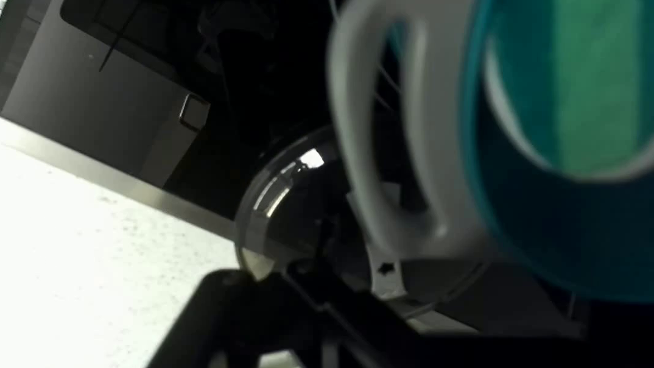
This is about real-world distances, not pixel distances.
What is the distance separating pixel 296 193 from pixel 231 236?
0.037 meters

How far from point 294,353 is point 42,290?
0.413 ft

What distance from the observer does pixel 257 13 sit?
126 mm

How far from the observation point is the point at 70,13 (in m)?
0.121

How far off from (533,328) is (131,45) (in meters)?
0.237

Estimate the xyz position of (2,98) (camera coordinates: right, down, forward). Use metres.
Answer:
(-0.094, -0.025, 0.134)

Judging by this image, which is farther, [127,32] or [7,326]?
[7,326]

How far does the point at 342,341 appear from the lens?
3.72 inches

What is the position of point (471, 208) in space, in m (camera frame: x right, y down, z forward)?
(0.023, 0.004, 0.069)

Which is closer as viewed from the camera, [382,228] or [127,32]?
[382,228]

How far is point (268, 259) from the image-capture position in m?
0.180

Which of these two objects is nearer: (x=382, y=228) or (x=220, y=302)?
(x=382, y=228)

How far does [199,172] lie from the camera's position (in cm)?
15.7

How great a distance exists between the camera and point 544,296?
0.227 m

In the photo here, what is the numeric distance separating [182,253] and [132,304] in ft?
0.127

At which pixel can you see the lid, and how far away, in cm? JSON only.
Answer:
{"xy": [279, 198], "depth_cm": 16.0}

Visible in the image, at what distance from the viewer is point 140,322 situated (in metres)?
0.208

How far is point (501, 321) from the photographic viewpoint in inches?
9.27
